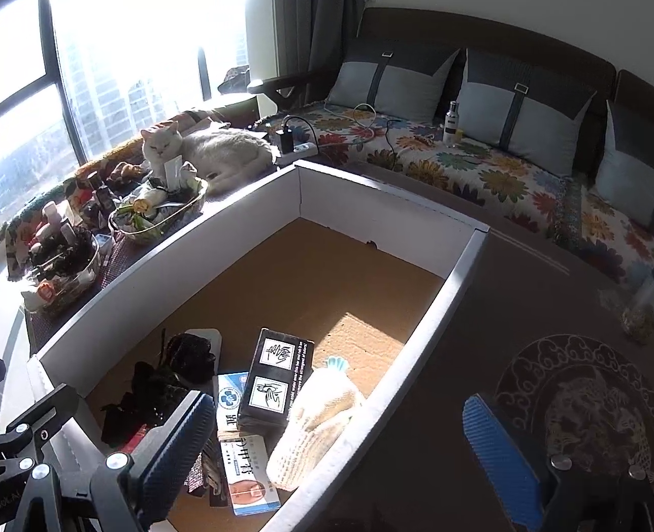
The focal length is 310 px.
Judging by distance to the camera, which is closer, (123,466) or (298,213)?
(123,466)

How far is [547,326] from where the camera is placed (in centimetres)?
35.6

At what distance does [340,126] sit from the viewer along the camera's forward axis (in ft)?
3.814

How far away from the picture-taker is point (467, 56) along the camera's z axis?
106.2 centimetres

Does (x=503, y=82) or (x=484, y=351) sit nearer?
(x=484, y=351)

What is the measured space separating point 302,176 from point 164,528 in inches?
19.68

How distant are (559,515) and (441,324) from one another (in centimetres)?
22.5

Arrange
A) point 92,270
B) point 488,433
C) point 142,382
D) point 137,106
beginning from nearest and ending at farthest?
1. point 488,433
2. point 142,382
3. point 92,270
4. point 137,106

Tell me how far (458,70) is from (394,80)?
0.302 metres

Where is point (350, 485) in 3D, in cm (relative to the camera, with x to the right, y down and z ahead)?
(2.0, 19.8, 23.3)

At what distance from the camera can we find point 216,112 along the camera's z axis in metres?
1.215

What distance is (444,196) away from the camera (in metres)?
0.608

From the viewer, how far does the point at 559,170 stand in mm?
919

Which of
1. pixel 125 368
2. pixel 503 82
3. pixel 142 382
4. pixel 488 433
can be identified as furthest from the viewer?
pixel 503 82

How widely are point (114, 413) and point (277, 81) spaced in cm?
146.5

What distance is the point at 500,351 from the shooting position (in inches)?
13.14

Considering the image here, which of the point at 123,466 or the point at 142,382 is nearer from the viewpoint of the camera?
the point at 123,466

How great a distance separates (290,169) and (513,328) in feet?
1.308

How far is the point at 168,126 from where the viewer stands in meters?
0.818

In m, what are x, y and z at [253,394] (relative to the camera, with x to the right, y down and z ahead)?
(-0.063, 0.108, 0.245)

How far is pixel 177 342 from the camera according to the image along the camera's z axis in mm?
283

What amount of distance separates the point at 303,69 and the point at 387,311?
5.344 ft

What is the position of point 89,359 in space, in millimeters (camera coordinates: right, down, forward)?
(-288, 101, 283)
